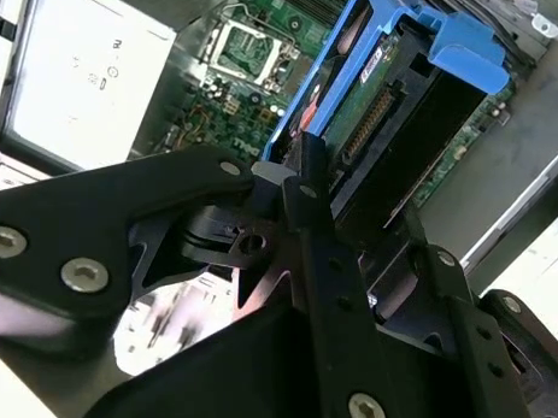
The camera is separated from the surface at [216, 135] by 450 mm.
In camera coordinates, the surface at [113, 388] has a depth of 69 mm.
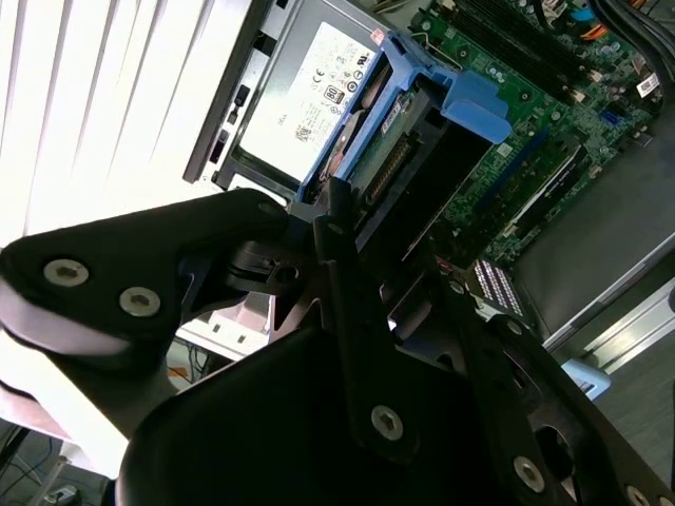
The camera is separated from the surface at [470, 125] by 112 mm.
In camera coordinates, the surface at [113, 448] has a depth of 63 mm.
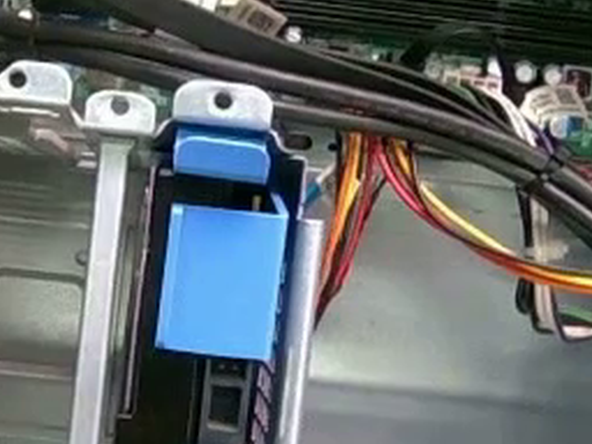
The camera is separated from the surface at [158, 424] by 164 mm.
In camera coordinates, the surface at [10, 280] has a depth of 304 mm.
